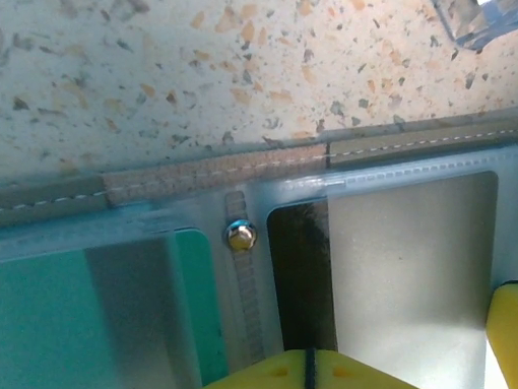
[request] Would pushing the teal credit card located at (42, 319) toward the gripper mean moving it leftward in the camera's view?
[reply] no
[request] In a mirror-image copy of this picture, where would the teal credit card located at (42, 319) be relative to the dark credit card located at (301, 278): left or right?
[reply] right
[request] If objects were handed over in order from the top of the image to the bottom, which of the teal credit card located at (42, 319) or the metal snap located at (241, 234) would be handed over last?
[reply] the teal credit card
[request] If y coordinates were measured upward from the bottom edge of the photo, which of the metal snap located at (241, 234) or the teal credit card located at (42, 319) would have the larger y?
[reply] the metal snap
